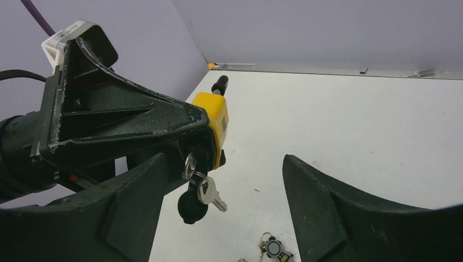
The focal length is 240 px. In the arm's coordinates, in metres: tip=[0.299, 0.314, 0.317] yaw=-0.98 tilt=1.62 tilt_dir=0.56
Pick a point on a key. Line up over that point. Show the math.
Key: at (208, 193)
Going straight down, the gripper lands: below the picture
Offset right in the picture ~ -0.023 m
Offset up in the picture ~ -0.007 m, after correcting for the viewing angle (in raw pixels, the point is above the landing spot)
Picture right, in the arm's axes = (cos(yaw), sin(yaw)) = (cos(-0.98), sin(-0.98)) = (0.557, -0.830)
Picture up, in the arm's axes = (-sin(yaw), cos(yaw)) = (0.830, 0.557)
Move = offset right * picture right + offset up * picture up = -0.023 * (0.557, -0.830) + (-0.007) * (0.830, 0.557) = (-0.019, 0.015) m
Goal = tip + move = (0.299, 0.314) + (-0.019, 0.015) = (0.280, 0.329) m
Length of the move = sqrt((-0.019)**2 + 0.015**2) = 0.024 m
Lined up already (within 0.02 m)? 0.024 >= 0.02, so no
